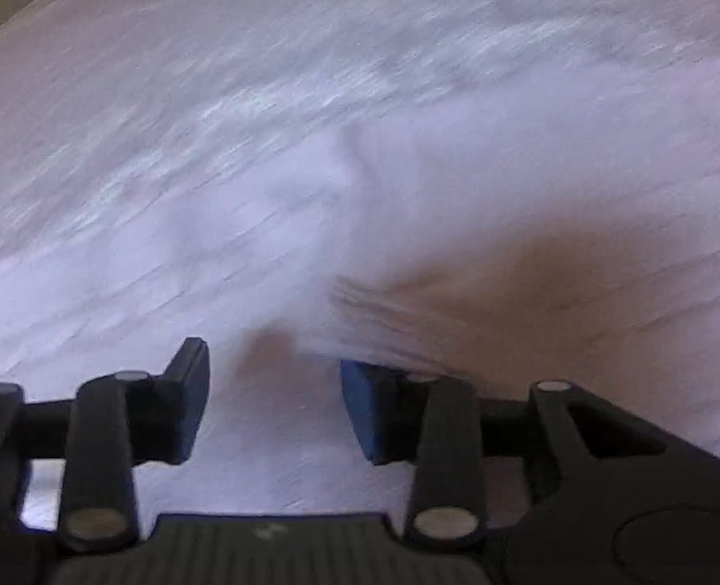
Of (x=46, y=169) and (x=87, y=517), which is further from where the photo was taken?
(x=46, y=169)

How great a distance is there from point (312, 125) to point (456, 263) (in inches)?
5.28

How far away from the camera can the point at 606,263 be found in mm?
200

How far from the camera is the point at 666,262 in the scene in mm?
193

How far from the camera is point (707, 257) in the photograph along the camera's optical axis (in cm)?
18.9

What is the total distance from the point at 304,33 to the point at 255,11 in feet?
0.320

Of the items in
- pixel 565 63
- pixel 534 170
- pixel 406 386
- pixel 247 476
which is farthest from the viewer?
pixel 565 63

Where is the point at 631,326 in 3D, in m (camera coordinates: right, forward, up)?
(0.088, 0.179, -0.013)

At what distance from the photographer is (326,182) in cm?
26.7

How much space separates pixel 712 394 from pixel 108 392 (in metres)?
0.160

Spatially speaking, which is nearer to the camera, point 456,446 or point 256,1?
point 456,446

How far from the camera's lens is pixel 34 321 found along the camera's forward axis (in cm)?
24.1

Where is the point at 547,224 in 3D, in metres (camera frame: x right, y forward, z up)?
(0.072, 0.220, 0.024)

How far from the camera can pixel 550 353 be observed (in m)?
0.181

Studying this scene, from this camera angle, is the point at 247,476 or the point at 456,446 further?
the point at 247,476

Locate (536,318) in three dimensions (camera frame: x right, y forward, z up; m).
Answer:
(0.058, 0.191, -0.010)

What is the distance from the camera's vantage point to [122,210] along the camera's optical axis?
28.9 centimetres

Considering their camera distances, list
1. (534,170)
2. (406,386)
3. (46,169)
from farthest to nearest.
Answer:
1. (46,169)
2. (534,170)
3. (406,386)

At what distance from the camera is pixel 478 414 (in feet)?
0.314

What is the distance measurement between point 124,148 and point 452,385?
30.3cm

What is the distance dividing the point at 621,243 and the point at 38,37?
0.734 metres

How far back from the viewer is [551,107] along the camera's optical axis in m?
0.272

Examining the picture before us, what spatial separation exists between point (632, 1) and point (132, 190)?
34.8 cm
